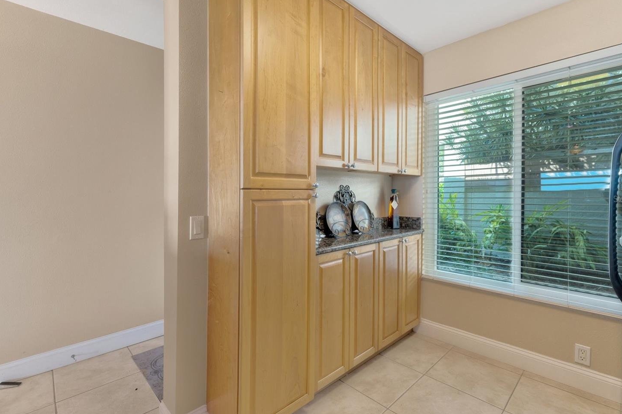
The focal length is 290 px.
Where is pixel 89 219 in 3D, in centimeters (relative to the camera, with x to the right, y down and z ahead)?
(-185, 10, 243)

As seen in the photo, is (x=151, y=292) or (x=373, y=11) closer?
(x=373, y=11)

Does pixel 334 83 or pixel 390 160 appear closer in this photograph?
pixel 334 83

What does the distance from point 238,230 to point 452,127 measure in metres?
2.21

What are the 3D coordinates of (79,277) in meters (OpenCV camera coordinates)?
(-1.89, 0.57, 2.39)

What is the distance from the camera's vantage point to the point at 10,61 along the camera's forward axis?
2.05 metres

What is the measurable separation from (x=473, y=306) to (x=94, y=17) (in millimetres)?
3834

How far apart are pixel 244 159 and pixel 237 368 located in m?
0.99

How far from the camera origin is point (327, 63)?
1897 mm

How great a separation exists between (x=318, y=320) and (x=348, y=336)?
1.15 ft

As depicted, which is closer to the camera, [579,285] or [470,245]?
[579,285]

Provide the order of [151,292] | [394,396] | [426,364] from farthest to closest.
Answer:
1. [151,292]
2. [426,364]
3. [394,396]

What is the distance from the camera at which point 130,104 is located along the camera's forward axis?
261 cm

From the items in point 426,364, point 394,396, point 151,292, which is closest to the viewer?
point 394,396

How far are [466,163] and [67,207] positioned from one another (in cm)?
334

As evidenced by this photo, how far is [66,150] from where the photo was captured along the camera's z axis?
2301 mm

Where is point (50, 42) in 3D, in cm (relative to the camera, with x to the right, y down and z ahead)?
(-200, -126, 220)

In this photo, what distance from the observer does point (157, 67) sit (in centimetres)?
274

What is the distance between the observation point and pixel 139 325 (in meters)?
2.70

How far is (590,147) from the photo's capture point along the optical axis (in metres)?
2.02

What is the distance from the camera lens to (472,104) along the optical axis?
254cm

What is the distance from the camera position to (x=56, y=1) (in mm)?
2036

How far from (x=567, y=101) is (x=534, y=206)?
0.77 meters
